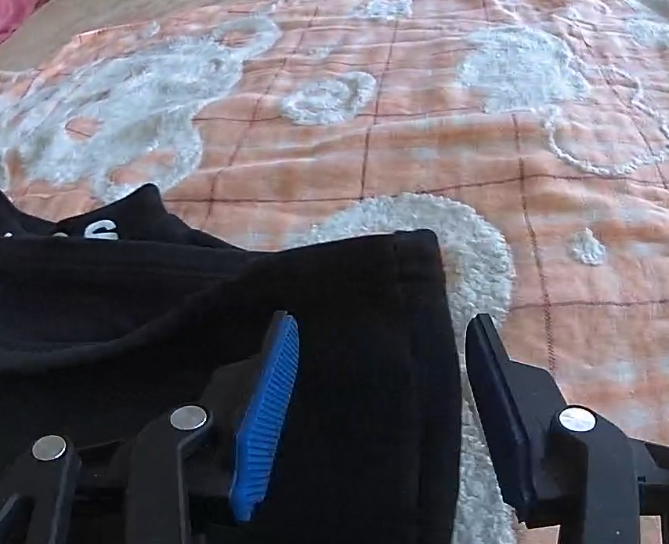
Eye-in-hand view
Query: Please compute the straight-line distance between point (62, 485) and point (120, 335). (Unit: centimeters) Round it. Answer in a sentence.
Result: That's roughly 13 centimetres.
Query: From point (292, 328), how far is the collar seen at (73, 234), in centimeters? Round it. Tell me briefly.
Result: roughly 16 centimetres
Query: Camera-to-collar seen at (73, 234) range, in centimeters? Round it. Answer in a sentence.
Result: The camera is 22 centimetres from the collar seen at (73, 234).
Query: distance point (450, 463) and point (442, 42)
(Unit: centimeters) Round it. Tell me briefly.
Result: Straight line: 31 centimetres.
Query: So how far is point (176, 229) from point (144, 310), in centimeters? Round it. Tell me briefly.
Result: Around 4 centimetres.
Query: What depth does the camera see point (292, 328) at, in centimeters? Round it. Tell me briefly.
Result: About 12 centimetres from the camera.
